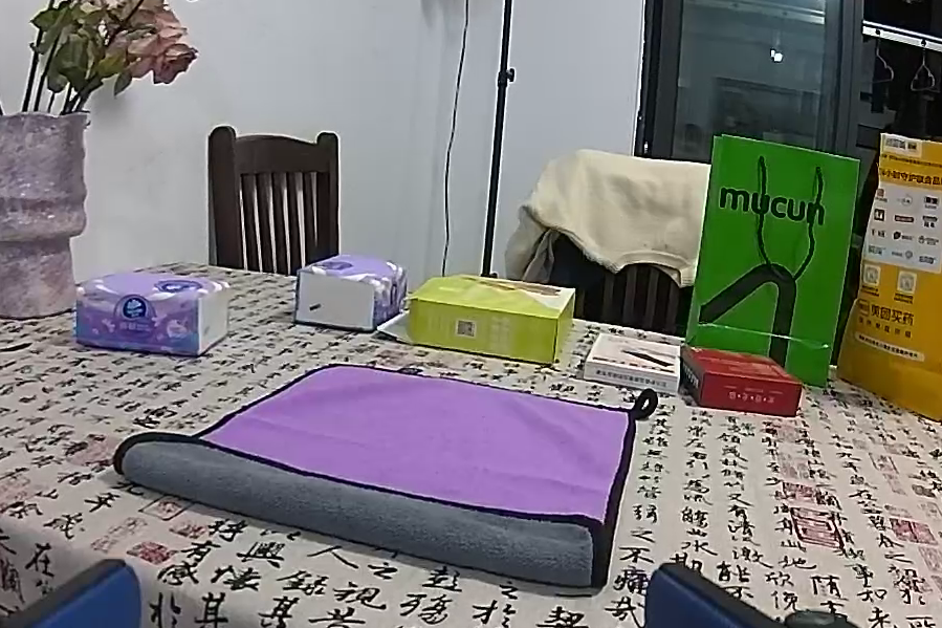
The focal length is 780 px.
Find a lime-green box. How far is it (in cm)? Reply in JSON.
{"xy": [524, 321], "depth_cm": 80.4}
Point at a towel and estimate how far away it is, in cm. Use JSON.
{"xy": [616, 207], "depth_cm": 166.3}
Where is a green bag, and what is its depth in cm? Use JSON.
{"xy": [780, 207], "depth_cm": 78.7}
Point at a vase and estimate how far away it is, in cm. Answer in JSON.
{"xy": [35, 155], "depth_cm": 78.4}
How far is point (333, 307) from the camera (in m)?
0.882
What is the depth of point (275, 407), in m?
0.608
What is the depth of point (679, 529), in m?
0.458
